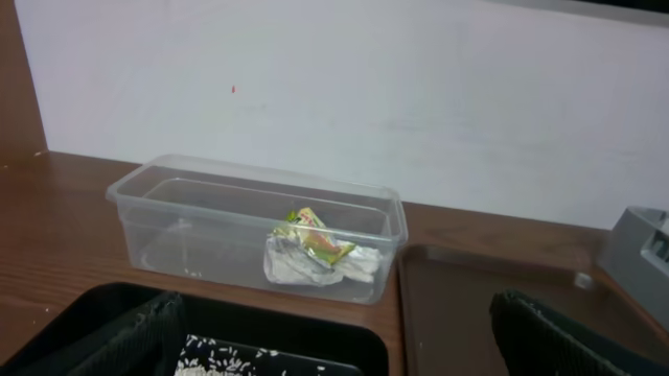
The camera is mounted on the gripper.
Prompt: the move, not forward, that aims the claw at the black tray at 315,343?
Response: 2.0 centimetres to the left, 19.3 centimetres down

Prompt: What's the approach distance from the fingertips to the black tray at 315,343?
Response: 14.6 centimetres

